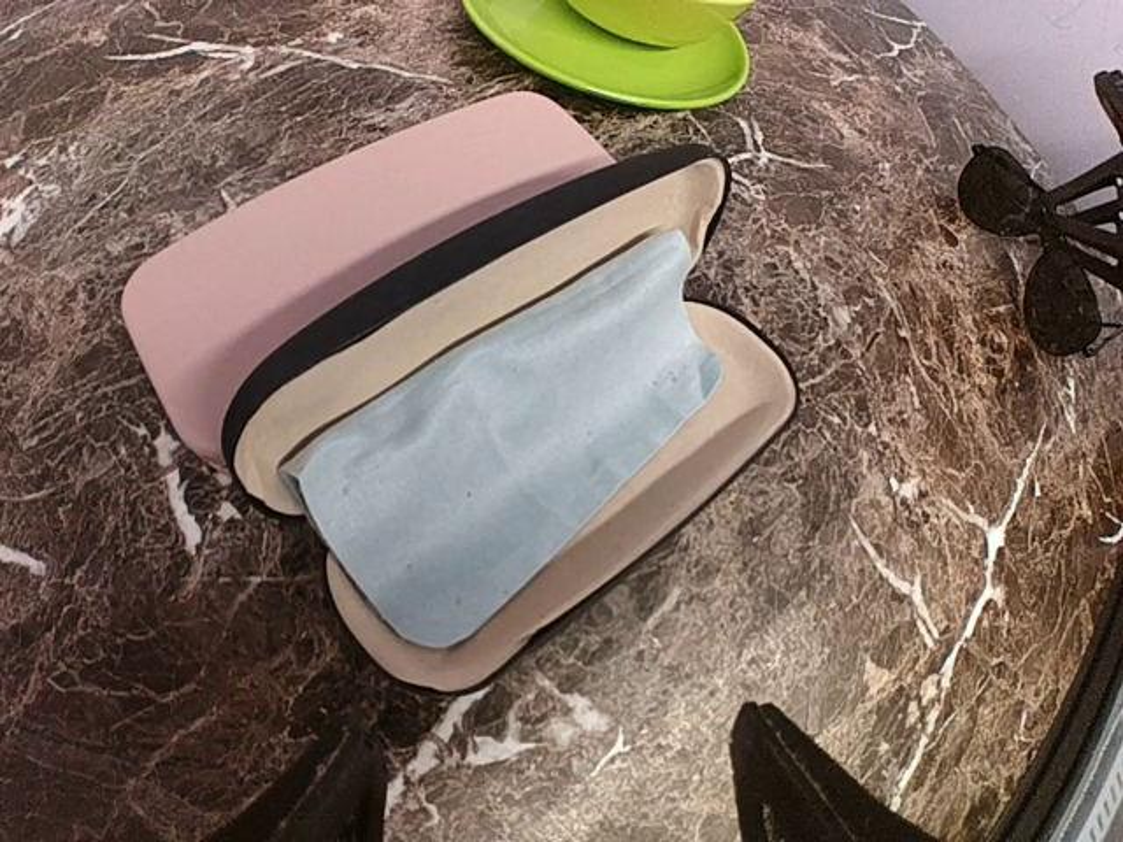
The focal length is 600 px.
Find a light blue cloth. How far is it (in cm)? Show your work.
Location: (443, 492)
Endpoints: (472, 339), (588, 520)
Apparent span = sqrt((588 - 472)**2 + (520 - 339)**2) = 215 px
Real span ~ 6.2 cm
Depth = focal length * real span / apparent span = 600 * 6.2 / 215 = 17.3 cm
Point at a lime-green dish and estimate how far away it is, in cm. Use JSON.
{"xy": [539, 34], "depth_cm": 24.4}
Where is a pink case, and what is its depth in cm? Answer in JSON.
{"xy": [243, 281], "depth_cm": 14.9}
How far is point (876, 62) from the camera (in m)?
0.343
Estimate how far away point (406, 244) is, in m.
0.164
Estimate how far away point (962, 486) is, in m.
0.231
